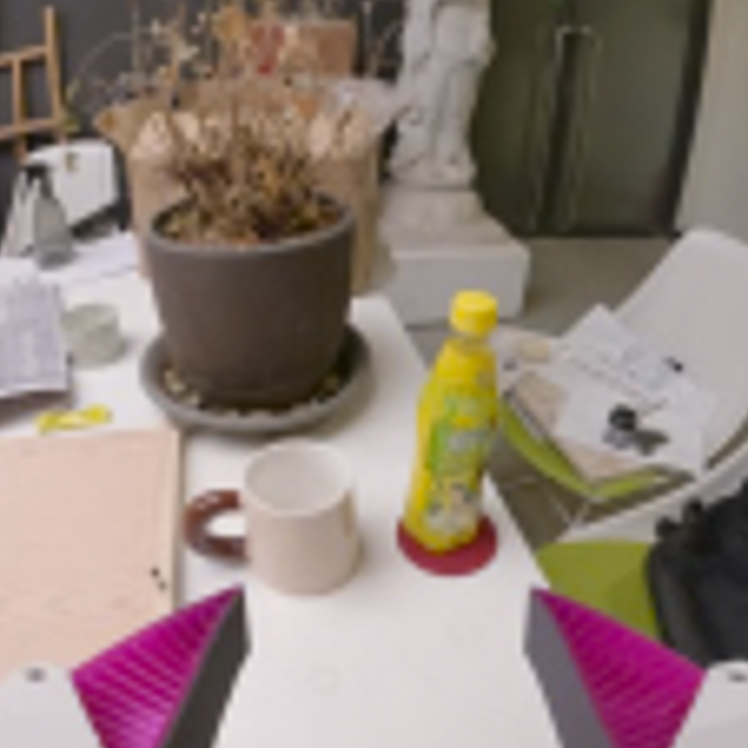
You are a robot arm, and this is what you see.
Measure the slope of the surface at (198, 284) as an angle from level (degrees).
87 deg
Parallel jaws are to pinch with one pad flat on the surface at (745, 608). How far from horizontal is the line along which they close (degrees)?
53 deg
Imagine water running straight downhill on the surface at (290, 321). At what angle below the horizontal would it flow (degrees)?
87 deg
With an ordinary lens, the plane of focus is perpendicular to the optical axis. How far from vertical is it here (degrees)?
34 deg
